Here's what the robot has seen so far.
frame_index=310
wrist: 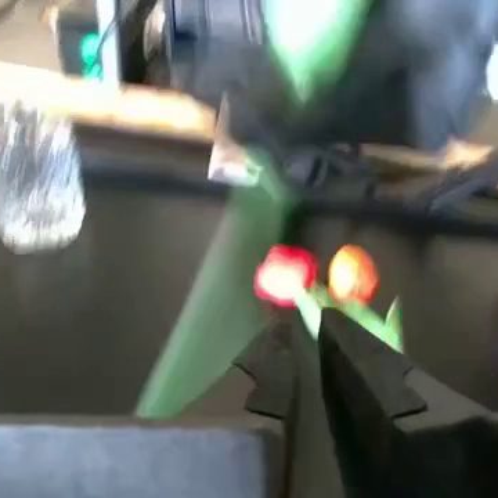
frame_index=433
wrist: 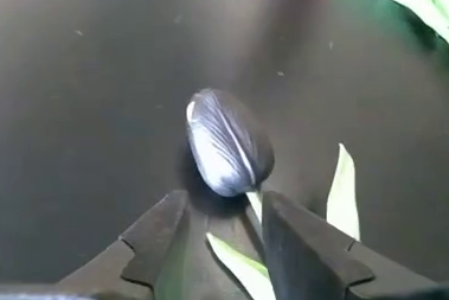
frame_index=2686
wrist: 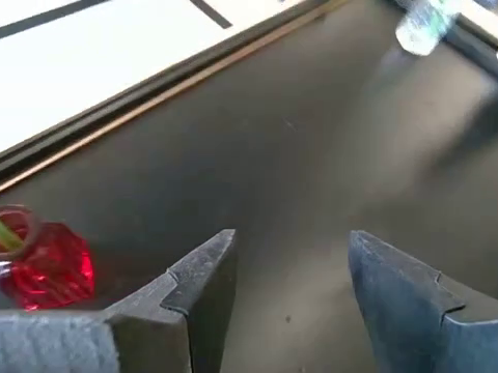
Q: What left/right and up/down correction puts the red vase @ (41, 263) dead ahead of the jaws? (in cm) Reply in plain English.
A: Needs 16.9 cm to the left and 7.4 cm down to point at the red vase @ (41, 263).
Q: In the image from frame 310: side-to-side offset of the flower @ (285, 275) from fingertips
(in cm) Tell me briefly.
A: About 0.1 cm to the left, I think.
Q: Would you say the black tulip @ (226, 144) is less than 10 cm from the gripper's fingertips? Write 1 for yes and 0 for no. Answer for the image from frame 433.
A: 1
